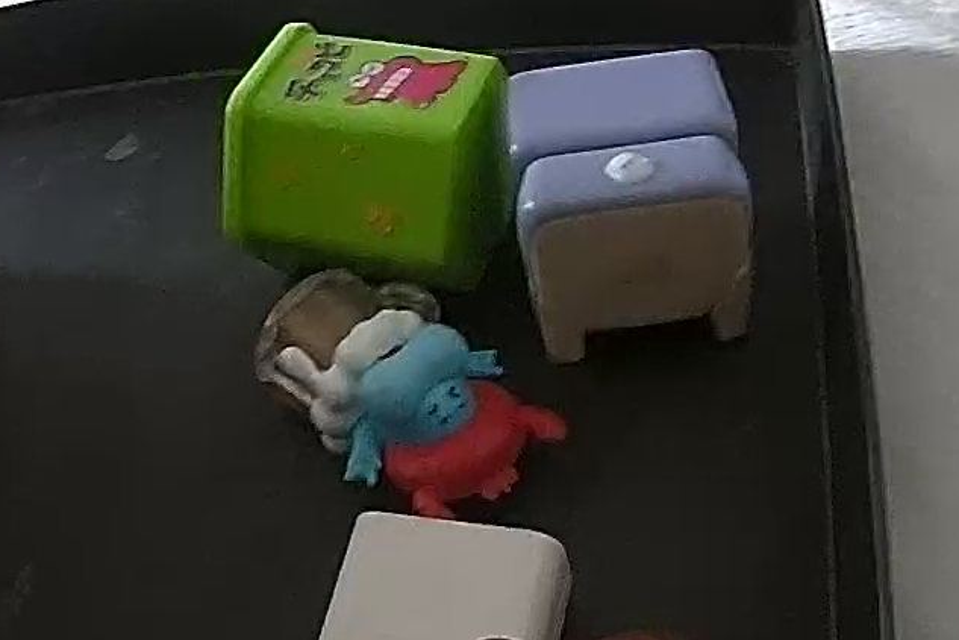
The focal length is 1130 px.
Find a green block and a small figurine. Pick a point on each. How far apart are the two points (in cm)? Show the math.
Green block: at (359, 153), depth ≈ 19.7 cm
Small figurine: at (435, 420), depth ≈ 18.8 cm
Difference across the image ≈ 5.1 cm
Depth difference = 19.7 − 18.8 = 0.9 cm
Straight-line distance = √(difference across the image² + depth difference²) = √(5.1² + 0.9²) = 5.2 cm
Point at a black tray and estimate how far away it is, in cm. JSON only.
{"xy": [56, 551], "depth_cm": 19.5}
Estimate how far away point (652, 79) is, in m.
0.197
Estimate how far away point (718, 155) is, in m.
0.184
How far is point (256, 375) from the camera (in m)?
0.217
